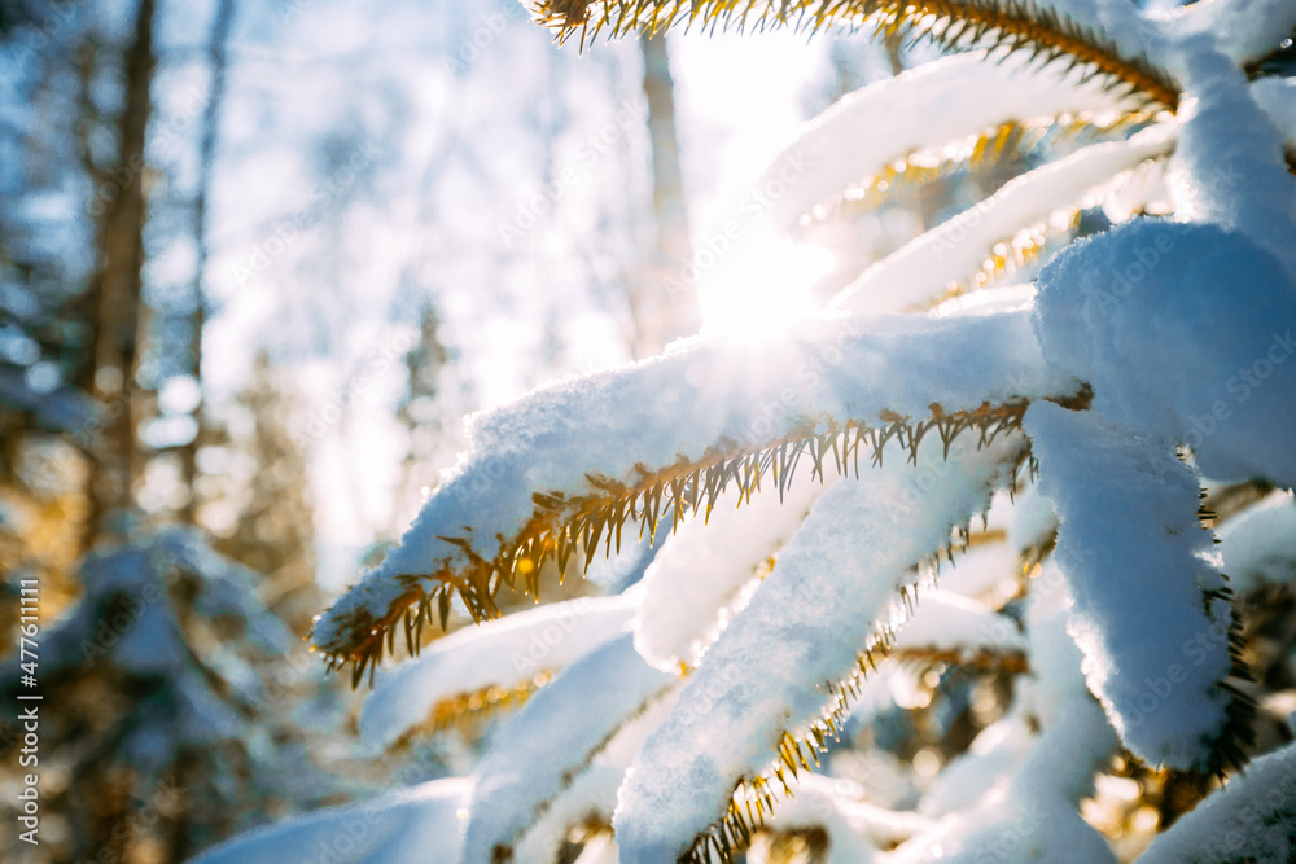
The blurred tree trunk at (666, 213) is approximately 20.6 centimeters in width.
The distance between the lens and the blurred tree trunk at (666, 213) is 449.0 centimeters.
